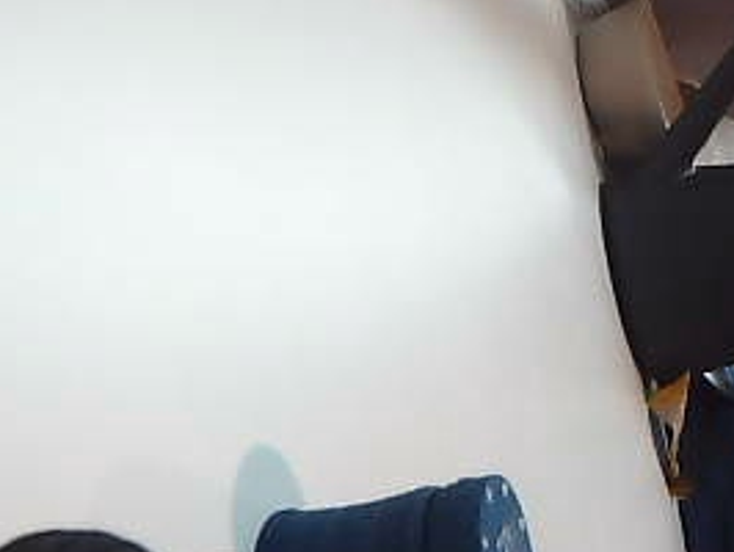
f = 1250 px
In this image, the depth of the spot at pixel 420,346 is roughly 419 millimetres.
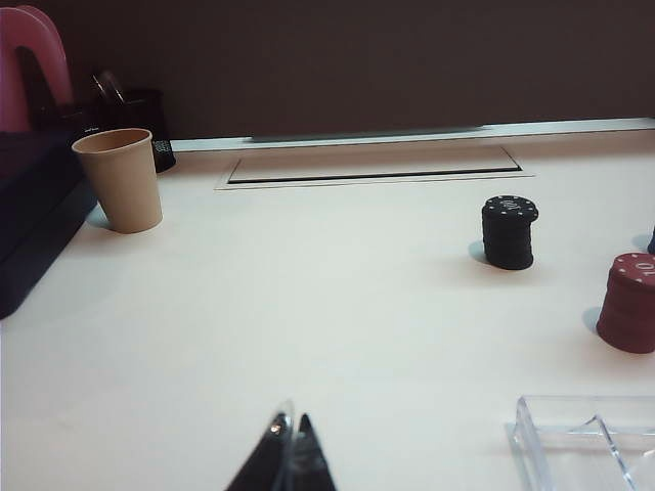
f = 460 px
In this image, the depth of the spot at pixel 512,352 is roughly 314 millimetres.
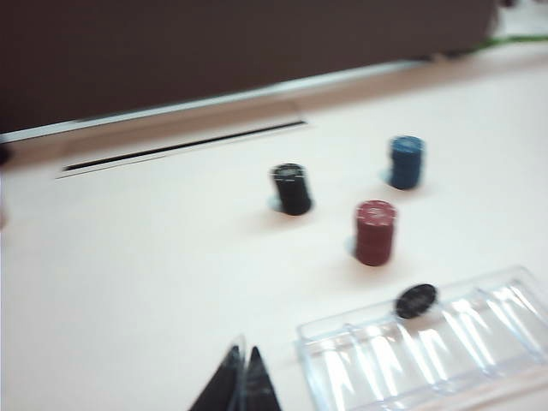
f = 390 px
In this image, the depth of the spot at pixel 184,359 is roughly 324 millimetres.
